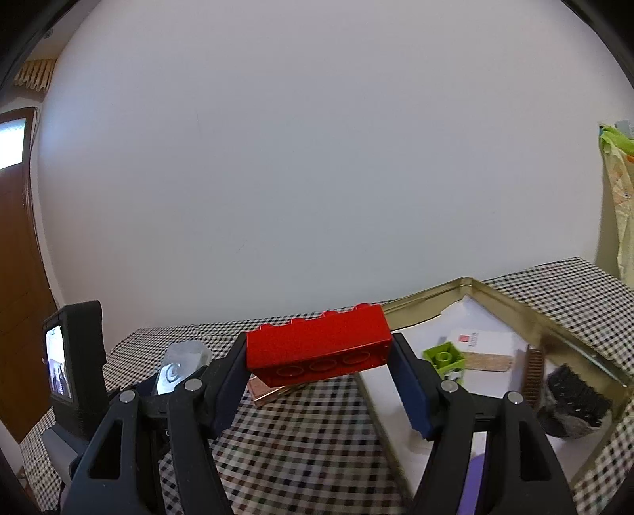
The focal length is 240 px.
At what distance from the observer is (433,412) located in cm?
6.5

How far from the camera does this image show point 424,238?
1.079 feet

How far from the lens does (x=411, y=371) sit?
84 millimetres

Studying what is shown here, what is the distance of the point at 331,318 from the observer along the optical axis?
11.4 cm

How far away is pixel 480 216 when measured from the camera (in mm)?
306

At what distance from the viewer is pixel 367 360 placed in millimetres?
108

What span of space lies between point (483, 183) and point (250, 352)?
0.37 meters

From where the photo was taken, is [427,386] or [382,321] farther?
[382,321]

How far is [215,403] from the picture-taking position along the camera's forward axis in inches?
2.74

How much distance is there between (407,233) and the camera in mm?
331

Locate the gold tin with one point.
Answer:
[511, 300]

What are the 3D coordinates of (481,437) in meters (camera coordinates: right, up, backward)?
(0.121, -0.122, -0.121)

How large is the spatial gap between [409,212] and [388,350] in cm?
26.1

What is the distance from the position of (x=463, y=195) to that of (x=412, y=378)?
317 mm

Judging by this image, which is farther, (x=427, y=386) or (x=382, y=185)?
(x=382, y=185)

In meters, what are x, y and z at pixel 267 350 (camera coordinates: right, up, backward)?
(-0.023, -0.035, -0.105)

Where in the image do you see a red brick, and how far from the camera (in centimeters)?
[317,345], 10.5 centimeters

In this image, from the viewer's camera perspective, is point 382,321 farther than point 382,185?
No

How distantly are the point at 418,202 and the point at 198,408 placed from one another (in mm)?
334
